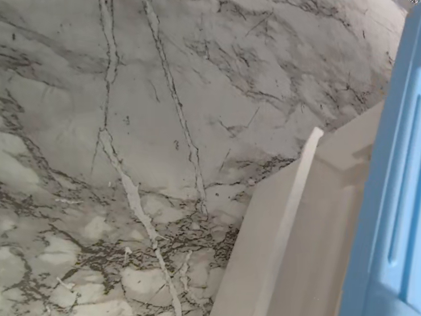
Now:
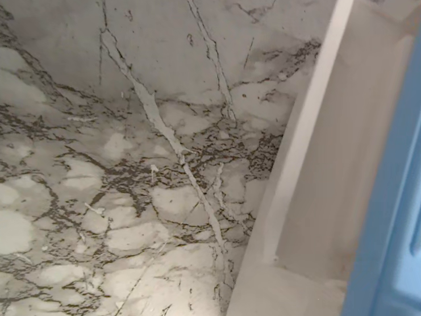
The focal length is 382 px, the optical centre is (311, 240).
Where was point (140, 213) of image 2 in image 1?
[108, 290]
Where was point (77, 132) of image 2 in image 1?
[62, 212]
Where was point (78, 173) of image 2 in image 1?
[55, 248]
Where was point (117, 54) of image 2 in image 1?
[111, 150]
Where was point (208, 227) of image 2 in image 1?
[170, 308]
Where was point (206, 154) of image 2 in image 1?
[177, 241]
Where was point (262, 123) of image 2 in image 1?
[229, 218]
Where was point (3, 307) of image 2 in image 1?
out of view
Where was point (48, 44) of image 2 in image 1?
[51, 135]
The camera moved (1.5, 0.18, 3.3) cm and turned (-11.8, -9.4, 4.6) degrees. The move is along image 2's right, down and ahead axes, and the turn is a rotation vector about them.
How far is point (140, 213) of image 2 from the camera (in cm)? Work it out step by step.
Match in image 1: (108, 290)
Lens distortion: small
Without the rotation = (108, 290) rotated by (11.8, 9.4, -4.6) degrees = (185, 223)
Disparity in x = 185 − 140 = 45 px
Pixels from centre = 185 − 311 = -126 px
Depth = (focal length × move right − pixels from centre × move ahead) / disparity = (382 × 1.5 − (-126) × 3.3) / 45 = (573 − (-415.8)) / 45 = 988.8 / 45 = 22.0 cm
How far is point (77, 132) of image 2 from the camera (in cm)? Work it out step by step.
Match in image 1: (62, 212)
Lens distortion: small, but non-square pixels can throw off triangulation
Depth ≈ 20.7 cm
